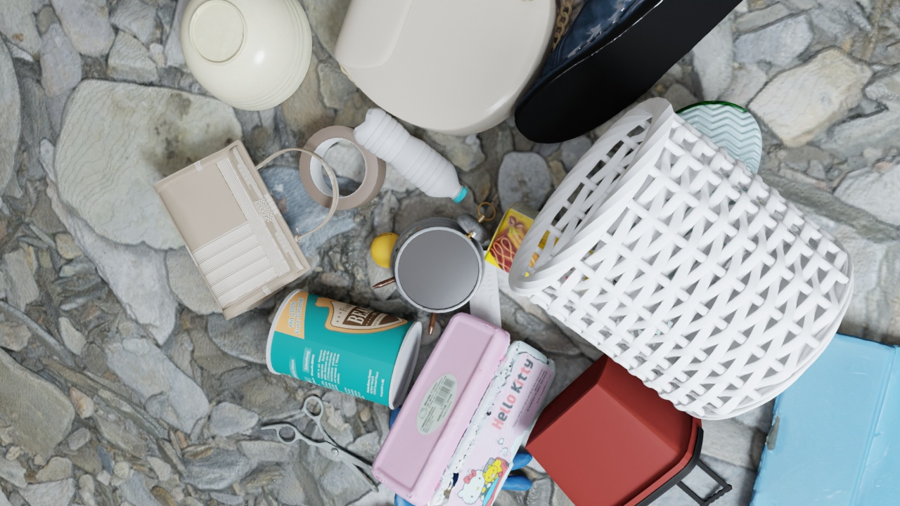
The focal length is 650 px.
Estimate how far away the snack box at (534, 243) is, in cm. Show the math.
Endpoints: (488, 246), (596, 246)
True size ≈ 11.2 cm
Size in the image = 596 - 488 = 108 px
Distance from the camera = focal length · true size / size in the image = 650 · 11.2 / 108 = 67.4 cm
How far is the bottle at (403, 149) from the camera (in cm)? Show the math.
Endpoints: (362, 121), (464, 198)
True size ≈ 13.7 cm
Size in the image = √((464 - 362)² + (198 - 121)²) = 128 px
Distance from the camera = focal length · true size / size in the image = 650 · 13.7 / 128 = 69.6 cm
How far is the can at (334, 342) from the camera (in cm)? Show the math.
Endpoints: (269, 330), (414, 370)
True size ≈ 16.8 cm
Size in the image = √((414 - 269)² + (370 - 330)²) = 150 px
Distance from the camera = focal length · true size / size in the image = 650 · 16.8 / 150 = 72.8 cm
